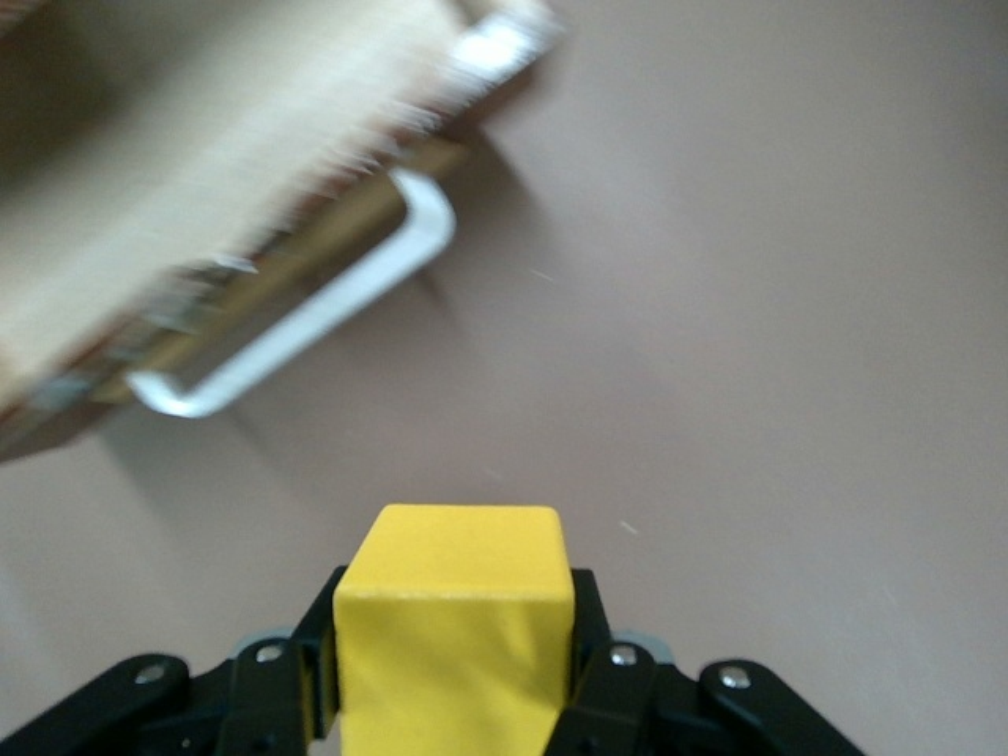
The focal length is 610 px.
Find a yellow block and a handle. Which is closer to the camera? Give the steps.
Yellow block: pixel (452, 602), depth ≈ 12.5 cm
Handle: pixel (426, 232), depth ≈ 37.1 cm
Compare the depths: 12.5 < 37.1
Closer to the camera: yellow block
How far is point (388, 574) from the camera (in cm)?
13.2
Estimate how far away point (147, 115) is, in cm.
32.4
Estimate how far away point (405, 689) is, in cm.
12.7
